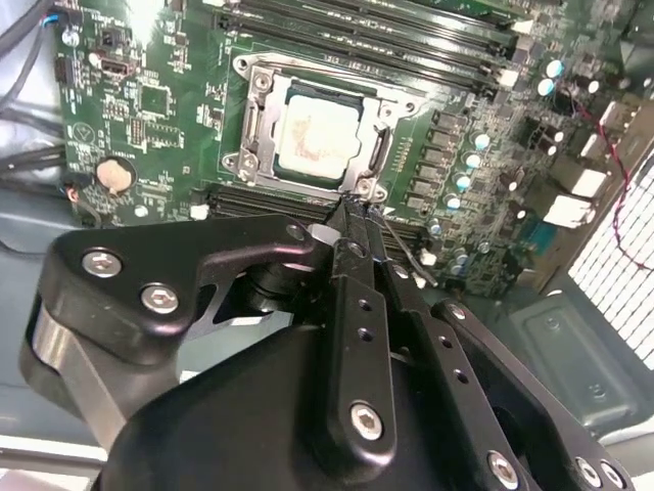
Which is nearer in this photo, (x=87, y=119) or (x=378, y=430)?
(x=378, y=430)

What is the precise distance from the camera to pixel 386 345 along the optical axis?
0.268ft

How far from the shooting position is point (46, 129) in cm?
24.5

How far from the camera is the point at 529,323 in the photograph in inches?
9.25

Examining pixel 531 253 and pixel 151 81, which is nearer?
pixel 151 81

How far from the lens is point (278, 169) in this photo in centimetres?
24.1

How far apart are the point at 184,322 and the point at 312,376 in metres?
0.025

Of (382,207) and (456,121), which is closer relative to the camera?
(456,121)

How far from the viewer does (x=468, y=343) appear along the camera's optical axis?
107mm

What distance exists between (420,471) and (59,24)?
250mm

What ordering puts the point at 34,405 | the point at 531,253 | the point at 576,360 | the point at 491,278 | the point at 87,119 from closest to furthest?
the point at 34,405
the point at 576,360
the point at 87,119
the point at 531,253
the point at 491,278

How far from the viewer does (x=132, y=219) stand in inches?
10.37

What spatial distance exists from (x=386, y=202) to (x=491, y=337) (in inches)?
6.08

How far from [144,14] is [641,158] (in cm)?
26.2

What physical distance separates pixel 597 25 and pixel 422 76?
90 millimetres

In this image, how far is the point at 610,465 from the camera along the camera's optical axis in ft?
0.268

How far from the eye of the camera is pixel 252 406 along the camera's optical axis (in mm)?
64

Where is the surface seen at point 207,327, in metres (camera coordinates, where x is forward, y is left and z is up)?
(0.095, 0.028, -0.020)

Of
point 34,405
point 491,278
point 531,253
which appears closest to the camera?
point 34,405

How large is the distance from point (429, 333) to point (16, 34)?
0.205 meters

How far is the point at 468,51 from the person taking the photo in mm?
208

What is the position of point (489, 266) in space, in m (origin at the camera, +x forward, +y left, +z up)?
(0.286, -0.116, -0.016)

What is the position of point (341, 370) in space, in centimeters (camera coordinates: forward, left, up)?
(6.9, -0.3, -2.2)
